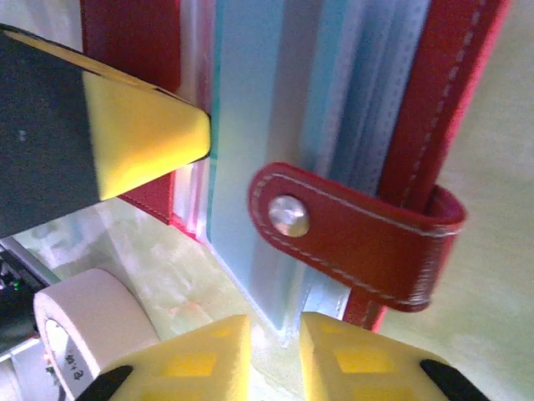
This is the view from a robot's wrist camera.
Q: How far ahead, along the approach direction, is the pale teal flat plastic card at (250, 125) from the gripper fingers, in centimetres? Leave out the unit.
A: 2.5
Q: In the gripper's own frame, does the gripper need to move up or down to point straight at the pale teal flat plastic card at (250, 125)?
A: up
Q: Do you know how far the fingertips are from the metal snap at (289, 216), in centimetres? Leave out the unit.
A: 3.7
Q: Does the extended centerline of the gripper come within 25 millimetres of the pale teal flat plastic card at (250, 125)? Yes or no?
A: no
